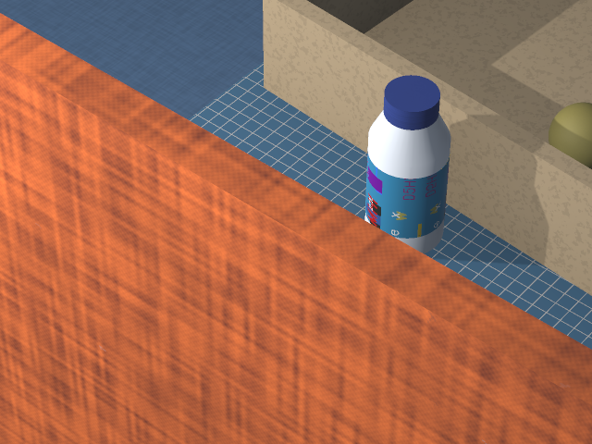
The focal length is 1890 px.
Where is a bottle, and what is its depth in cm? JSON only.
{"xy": [409, 164], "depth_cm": 101.4}
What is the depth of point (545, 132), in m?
1.13
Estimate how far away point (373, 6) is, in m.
1.19
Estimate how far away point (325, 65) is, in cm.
110.8
